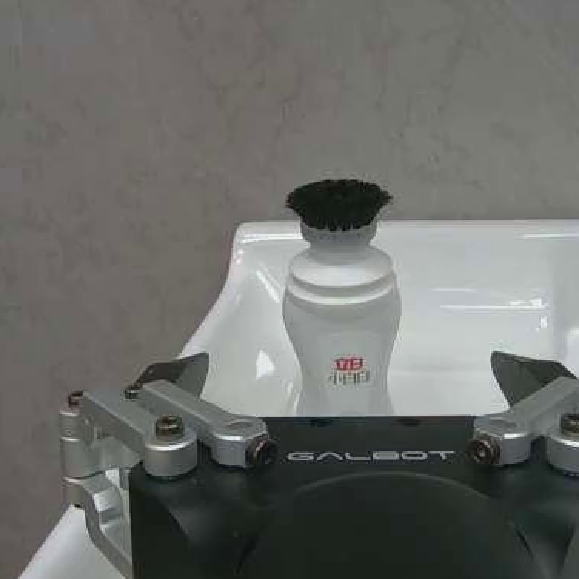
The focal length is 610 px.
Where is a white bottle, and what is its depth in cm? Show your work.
Pixel: (342, 317)
Edge pixels: (284, 297), (399, 297)
Size in pixels = 399 - 284 = 115 px
Actual size ≈ 4.0 cm
Depth = focal length * actual size / size in pixels = 610 * 4.0 / 115 = 21.2 cm
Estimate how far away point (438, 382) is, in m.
0.36
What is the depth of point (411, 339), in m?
0.38
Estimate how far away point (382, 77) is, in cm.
39.6
